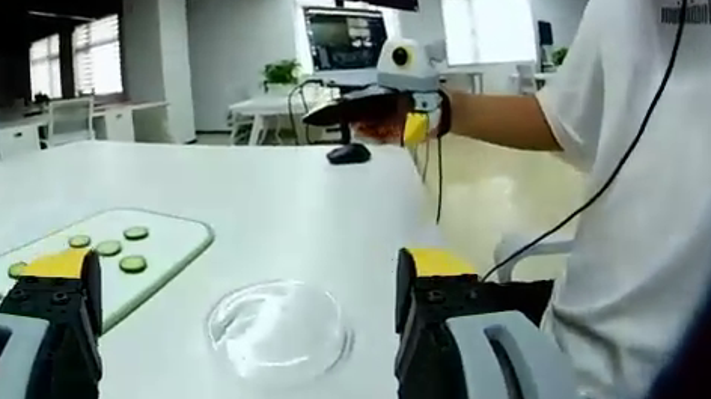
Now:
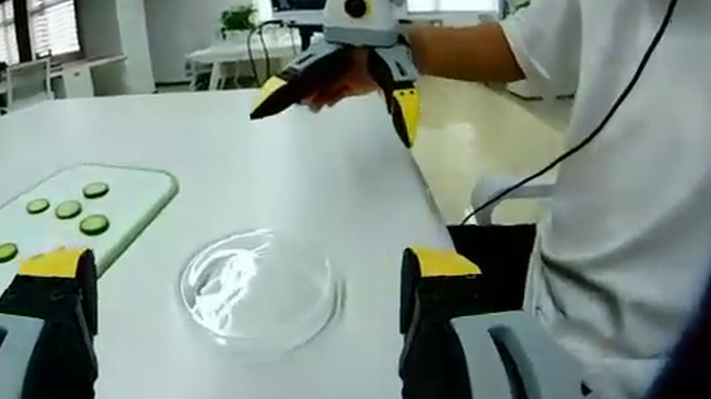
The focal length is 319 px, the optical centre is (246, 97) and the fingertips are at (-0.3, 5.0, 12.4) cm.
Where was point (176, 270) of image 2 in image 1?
[206, 309]
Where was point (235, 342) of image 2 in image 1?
[254, 375]
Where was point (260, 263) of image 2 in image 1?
[284, 310]
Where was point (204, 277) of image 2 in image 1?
[231, 317]
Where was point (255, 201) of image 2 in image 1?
[286, 254]
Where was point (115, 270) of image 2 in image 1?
[149, 305]
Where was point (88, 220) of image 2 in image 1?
[127, 260]
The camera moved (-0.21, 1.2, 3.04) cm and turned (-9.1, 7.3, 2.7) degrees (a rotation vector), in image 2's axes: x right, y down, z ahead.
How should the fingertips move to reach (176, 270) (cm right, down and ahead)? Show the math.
Match in image 1: (206, 309)
Lens distortion: too large to triangulate
Depth ≈ 21.4 cm
Right of the camera ≈ -5.3 cm
Down from the camera ≈ 13.2 cm
Offset = (right, down, depth) − fingertips = (-5.3, 13.2, 21.4) − (-0.3, 5.0, 12.4) = (-5.0, 8.2, 9.0) cm
Would the fingertips close on that exact spot? no
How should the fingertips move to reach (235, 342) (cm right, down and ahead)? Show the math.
Match in image 1: (254, 375)
Lens distortion: too large to triangulate
Depth ≈ 14.5 cm
Right of the camera ≈ -0.6 cm
Down from the camera ≈ 14.3 cm
Offset = (right, down, depth) − fingertips = (-0.6, 14.3, 14.5) − (-0.3, 5.0, 12.4) = (-0.3, 9.3, 2.1) cm
Would the fingertips close on that exact spot? no
